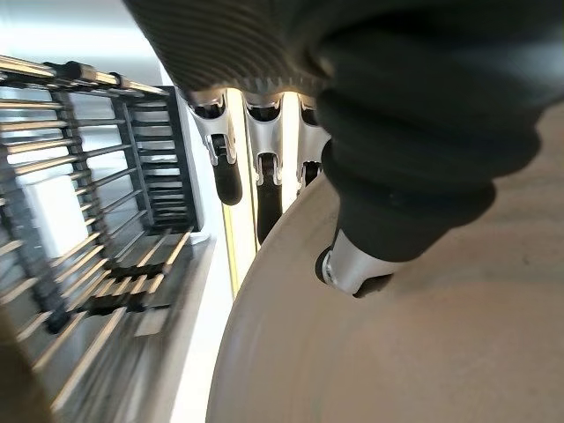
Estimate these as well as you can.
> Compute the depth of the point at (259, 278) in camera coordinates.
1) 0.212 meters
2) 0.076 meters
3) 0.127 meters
3)
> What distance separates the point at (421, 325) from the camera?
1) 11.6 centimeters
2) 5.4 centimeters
1)
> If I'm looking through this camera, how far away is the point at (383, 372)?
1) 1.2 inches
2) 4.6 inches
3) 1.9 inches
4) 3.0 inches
2)
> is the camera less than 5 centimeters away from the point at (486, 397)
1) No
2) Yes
1)
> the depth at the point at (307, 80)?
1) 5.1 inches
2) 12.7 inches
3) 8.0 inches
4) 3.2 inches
4)
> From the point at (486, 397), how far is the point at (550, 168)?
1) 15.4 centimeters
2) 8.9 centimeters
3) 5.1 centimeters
2)
